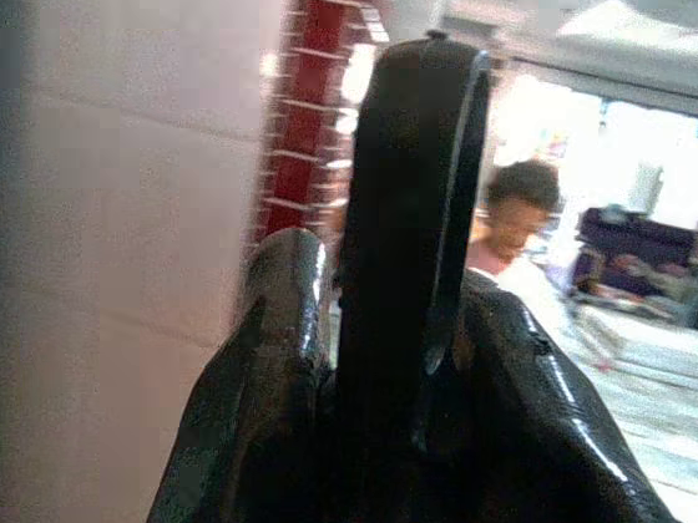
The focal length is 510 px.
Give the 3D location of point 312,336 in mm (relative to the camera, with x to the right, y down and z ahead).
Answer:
(-5, 10, 68)

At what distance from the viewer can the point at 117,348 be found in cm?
59.6

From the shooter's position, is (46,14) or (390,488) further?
(46,14)

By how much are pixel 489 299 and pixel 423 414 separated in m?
0.019

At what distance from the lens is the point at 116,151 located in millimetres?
537

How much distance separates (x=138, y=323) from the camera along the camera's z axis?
58.0 cm

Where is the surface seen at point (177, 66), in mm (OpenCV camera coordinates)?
(-172, -196, 505)

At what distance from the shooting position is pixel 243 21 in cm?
47.9

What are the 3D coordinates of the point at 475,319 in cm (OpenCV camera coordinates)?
(1.7, 0.8, 7.0)

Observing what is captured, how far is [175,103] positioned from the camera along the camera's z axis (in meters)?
0.512

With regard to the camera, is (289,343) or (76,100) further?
(76,100)

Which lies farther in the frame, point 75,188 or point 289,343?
point 75,188

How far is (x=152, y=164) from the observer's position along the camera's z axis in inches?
20.91

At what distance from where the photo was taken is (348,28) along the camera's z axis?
484 mm

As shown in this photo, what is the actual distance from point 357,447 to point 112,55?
566 millimetres

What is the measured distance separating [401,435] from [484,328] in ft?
0.058

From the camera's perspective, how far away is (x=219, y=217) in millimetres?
523

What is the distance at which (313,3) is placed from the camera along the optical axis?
1.528 ft

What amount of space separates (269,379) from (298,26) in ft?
1.603

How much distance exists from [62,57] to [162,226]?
204 mm

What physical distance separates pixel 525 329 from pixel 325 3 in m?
0.469
